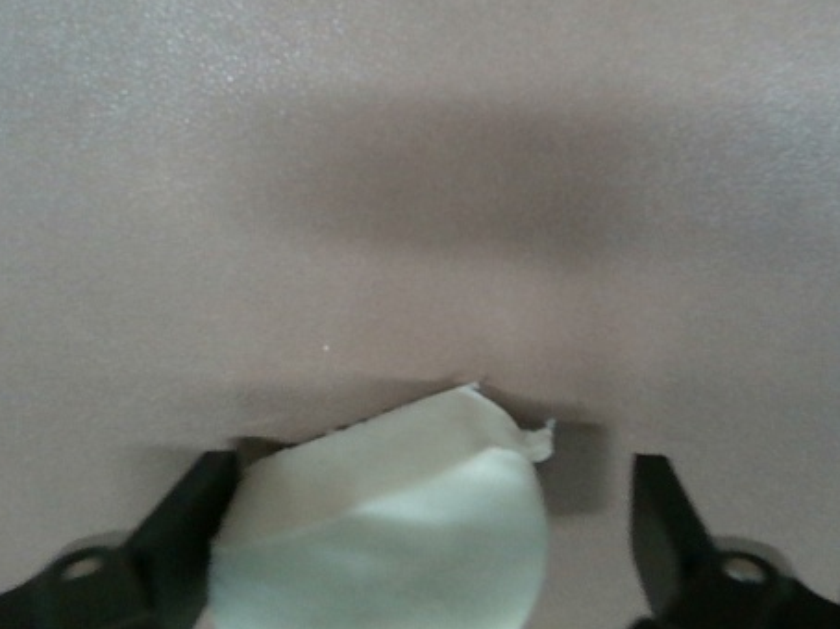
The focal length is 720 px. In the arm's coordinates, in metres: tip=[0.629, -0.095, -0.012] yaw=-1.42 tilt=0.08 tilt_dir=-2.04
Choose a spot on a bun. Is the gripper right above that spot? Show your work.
Bun: at (382, 565)
Where the gripper would land: (434, 501)
Gap right in the image ≈ -0.009 m
Gap up in the image ≈ 0.009 m, after correcting for the viewing angle (in raw pixels, the point is below the landing spot)
Image right, in the arm's axes = (cos(yaw), sin(yaw)) = (cos(-1.42), sin(-1.42)) = (0.150, -0.989)
Image up, in the arm's axes = (-sin(yaw), cos(yaw)) = (0.989, 0.150)
Move = gap right × image right + gap up × image up = -0.009 × (0.150, -0.989) + 0.009 × (0.989, 0.150) = (0.008, 0.010) m
Goal = tip + move = (0.629, -0.095) + (0.008, 0.010) = (0.637, -0.085) m
Distance to move = √(0.008² + 0.010²) = 0.013 m
Lined up (within 0.02 m)? 0.013 < 0.02, so yes
